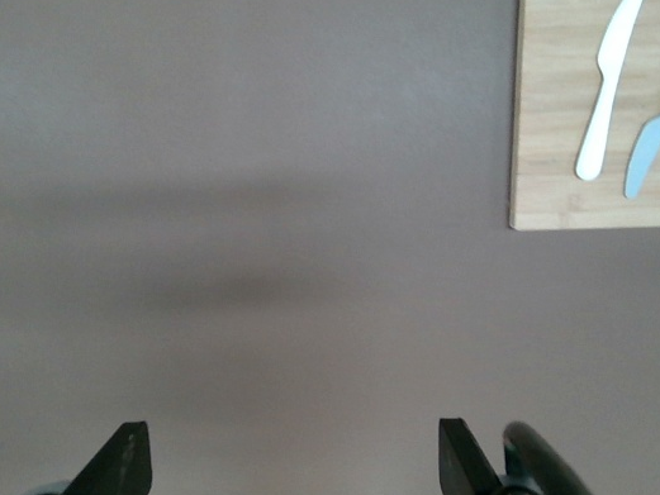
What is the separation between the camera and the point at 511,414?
1.796ft

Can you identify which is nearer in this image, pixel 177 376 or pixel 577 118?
pixel 577 118

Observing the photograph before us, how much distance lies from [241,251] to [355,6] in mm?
260

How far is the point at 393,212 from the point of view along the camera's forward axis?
0.49 metres

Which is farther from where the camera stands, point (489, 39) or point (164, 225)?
point (164, 225)

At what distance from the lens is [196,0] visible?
45.2cm

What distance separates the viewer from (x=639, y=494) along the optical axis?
571 mm

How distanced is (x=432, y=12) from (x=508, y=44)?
0.254 ft

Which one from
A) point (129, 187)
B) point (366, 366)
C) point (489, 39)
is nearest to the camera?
point (489, 39)

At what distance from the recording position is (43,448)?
56.9 centimetres

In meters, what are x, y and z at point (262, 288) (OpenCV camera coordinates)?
(-0.071, 0.043, 0.517)

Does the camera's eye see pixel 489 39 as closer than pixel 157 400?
Yes

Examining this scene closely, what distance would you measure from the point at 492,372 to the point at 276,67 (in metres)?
0.39

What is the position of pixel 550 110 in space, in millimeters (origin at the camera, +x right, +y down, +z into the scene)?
(207, -129, 461)

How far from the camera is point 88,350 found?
538 millimetres

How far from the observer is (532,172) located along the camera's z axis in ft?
1.56

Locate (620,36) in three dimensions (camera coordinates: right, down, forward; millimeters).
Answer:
(264, -192, 444)

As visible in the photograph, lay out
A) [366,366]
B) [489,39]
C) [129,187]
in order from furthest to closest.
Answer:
1. [366,366]
2. [129,187]
3. [489,39]

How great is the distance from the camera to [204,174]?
1.607 feet

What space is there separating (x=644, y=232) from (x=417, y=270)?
0.23 meters

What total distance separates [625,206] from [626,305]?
0.357ft

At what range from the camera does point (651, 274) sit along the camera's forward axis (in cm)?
50.6

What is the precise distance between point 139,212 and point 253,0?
0.23 meters
